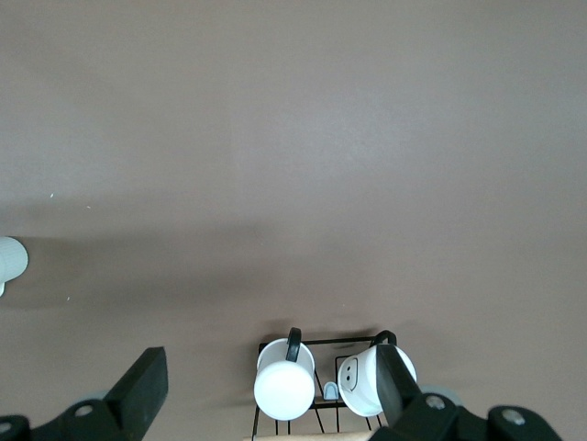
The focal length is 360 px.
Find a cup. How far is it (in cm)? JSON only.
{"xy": [284, 381], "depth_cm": 49.6}
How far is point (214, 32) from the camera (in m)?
0.567
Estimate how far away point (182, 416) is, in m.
0.668
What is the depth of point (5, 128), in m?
0.585
